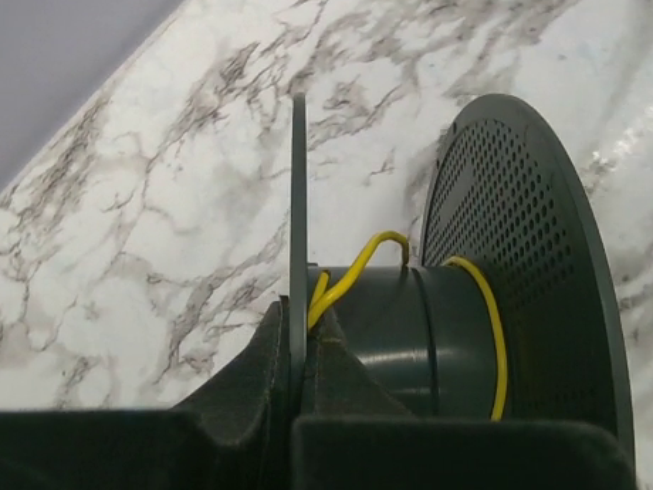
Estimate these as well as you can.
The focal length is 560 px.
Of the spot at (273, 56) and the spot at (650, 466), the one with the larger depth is the spot at (273, 56).
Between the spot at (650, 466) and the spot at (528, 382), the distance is 10.4 in.
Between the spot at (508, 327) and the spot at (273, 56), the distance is 13.5 in.
